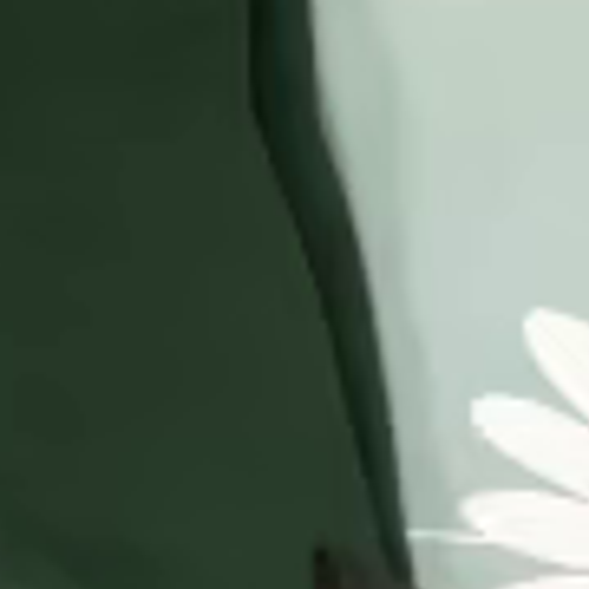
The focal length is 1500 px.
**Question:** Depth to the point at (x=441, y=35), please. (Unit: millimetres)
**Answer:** 243

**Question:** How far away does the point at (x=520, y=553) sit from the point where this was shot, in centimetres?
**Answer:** 28.1

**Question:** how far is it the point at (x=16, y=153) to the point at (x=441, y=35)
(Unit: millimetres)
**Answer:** 88

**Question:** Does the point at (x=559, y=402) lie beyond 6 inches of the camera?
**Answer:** Yes.

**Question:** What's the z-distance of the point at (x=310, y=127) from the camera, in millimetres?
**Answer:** 258

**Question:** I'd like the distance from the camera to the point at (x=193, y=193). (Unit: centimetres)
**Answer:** 27.2

